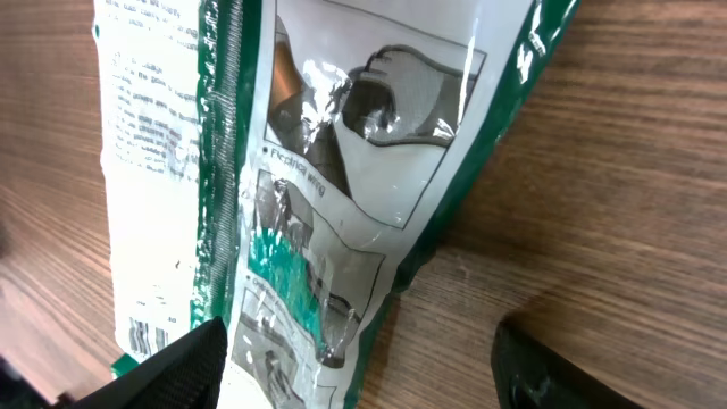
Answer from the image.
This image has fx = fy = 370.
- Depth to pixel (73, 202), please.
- 0.204 meters.
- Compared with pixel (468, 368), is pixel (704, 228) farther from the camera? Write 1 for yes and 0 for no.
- 0
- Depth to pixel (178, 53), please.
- 0.102 meters.
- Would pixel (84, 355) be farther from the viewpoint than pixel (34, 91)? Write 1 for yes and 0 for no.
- 1
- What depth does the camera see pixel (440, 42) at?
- 0.064 meters.
